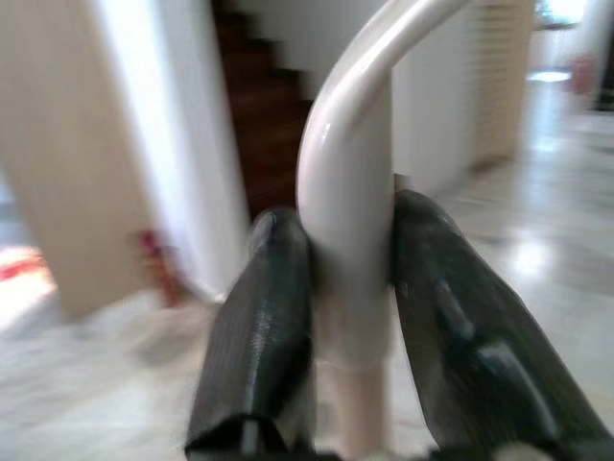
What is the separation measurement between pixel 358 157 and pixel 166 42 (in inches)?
41.21

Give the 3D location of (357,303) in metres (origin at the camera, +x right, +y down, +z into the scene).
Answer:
(0.012, 0.017, 0.088)

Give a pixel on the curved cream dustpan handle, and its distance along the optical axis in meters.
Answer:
(350, 211), 0.077 meters

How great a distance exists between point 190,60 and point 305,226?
1.045 meters

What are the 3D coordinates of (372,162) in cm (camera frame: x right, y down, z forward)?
(1.3, -1.2, 7.6)

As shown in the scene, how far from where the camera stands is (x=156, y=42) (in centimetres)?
94.7

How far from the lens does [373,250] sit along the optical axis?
8.2 cm

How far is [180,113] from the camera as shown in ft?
3.331

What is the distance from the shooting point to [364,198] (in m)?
0.077

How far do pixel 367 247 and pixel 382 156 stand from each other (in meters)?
0.019

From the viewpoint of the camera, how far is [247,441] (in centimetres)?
7.7

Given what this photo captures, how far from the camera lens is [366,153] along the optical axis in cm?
7.5

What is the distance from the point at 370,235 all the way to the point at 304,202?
0.050 ft

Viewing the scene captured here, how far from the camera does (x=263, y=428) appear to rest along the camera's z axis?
7.8 cm

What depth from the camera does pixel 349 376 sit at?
100 millimetres
